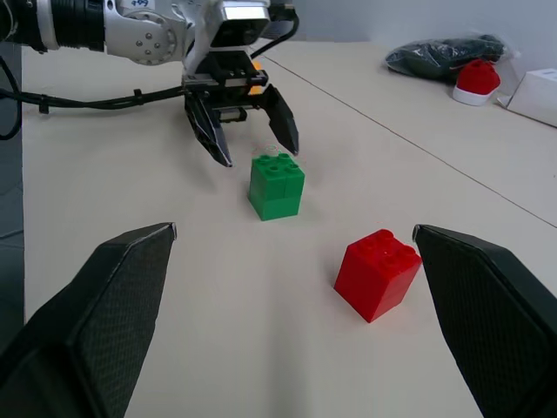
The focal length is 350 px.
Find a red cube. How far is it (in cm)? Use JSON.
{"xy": [376, 273], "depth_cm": 17.9}
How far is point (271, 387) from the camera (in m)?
0.157
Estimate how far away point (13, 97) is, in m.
0.338
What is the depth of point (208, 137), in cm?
27.1
